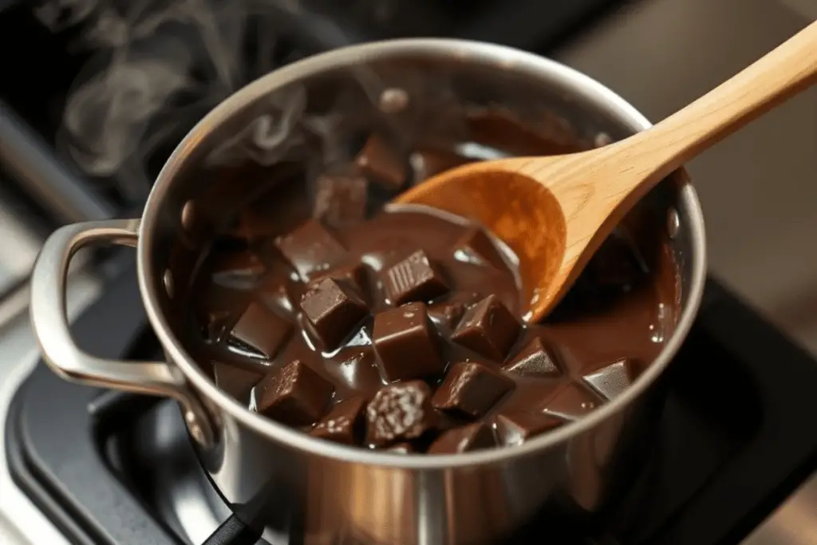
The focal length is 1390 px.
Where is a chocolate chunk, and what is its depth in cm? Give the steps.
Position in the image: (406, 343)
Edge pixels: (393, 309), (420, 377)
Size in pixels = sqrt((420 - 393)^2 + (377 - 309)^2) = 73 px
Real size ≈ 2.1 cm
Distance = focal length * real size / size in pixels = 1390 * 2.1 / 73 = 40.0 cm
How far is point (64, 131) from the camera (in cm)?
48.8
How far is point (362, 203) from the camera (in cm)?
45.6
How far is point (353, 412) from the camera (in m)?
0.386
